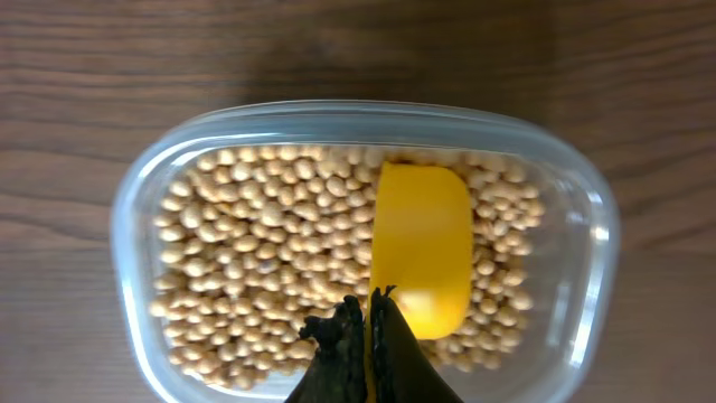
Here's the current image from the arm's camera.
Question: With 1.4 cm more along my pointing direction, would I still be short of the yellow scoop?
[A] No [B] Yes
Answer: B

Question: In the gripper's frame, what is the left/right and up/down move toward the yellow scoop?
[A] 2.2 cm to the left, 1.8 cm up [B] 2.2 cm to the right, 1.8 cm up
Answer: B

